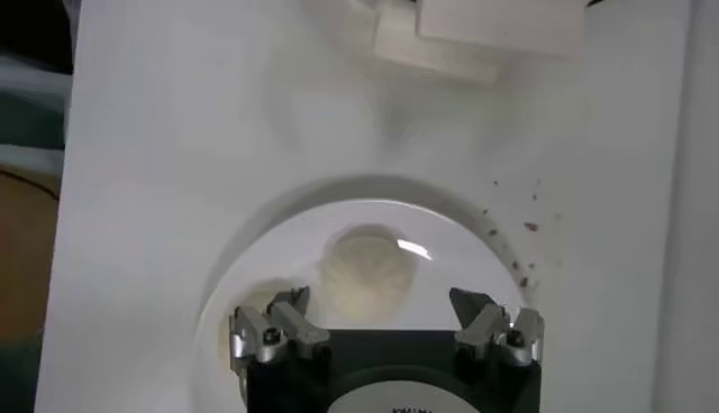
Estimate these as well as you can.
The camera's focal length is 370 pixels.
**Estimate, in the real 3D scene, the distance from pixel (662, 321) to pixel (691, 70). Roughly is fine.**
27 cm

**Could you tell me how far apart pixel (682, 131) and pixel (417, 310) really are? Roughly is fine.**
34 cm

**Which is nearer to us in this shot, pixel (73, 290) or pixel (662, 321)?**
pixel (73, 290)

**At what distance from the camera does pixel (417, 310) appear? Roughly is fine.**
35 cm

